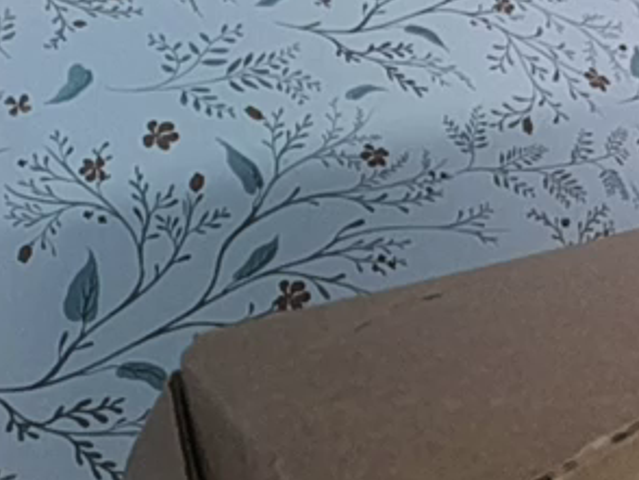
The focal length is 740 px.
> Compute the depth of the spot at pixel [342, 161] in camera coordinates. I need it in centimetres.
Around 35.6 cm.
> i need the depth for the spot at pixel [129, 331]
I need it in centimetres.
Around 29.0 cm.
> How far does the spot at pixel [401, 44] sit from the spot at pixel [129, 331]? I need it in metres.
Around 0.221 m.
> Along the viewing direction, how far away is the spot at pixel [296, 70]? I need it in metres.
Around 0.373 m.
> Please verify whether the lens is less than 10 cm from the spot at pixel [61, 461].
No.
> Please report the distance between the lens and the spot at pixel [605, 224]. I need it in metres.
Around 0.391 m.
